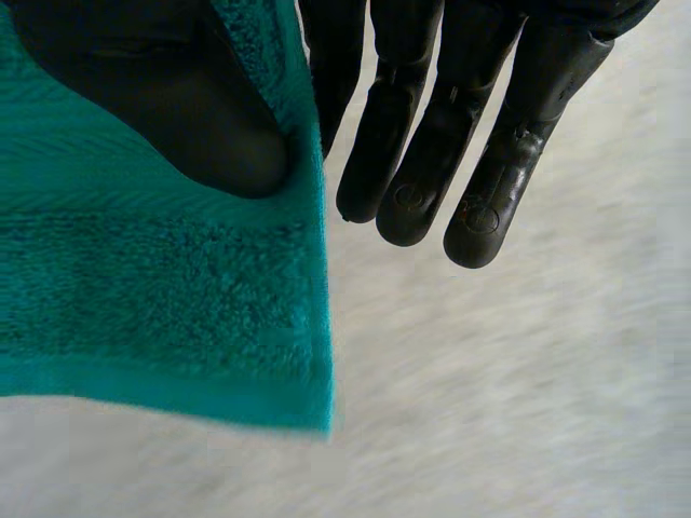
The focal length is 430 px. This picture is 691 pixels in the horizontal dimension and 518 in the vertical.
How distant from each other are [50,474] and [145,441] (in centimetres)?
11.3

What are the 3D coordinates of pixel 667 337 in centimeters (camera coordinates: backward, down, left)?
(-77.9, 15.1, -60.3)

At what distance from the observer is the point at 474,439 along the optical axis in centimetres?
68.7

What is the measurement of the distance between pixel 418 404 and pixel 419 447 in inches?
2.84

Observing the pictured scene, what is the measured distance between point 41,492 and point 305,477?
0.331 m

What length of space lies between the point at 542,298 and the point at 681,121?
0.394 m

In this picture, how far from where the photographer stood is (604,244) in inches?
27.97

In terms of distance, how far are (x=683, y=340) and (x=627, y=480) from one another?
0.940ft

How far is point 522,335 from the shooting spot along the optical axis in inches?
27.02

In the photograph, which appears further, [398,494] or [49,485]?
[398,494]

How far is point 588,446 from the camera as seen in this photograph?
761 millimetres

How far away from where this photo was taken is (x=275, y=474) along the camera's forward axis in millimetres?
597

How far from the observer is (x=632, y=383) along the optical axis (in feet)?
2.529

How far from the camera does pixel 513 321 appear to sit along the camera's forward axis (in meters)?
0.678

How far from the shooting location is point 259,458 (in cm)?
58.8

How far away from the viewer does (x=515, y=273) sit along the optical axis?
0.668 metres

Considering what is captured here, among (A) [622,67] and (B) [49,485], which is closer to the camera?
(B) [49,485]

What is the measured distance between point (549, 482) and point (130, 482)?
2.221ft

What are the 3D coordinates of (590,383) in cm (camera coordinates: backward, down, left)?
(-74.3, 22.6, -43.7)

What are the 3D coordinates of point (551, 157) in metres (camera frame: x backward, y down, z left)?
(-0.660, -0.154, -0.327)
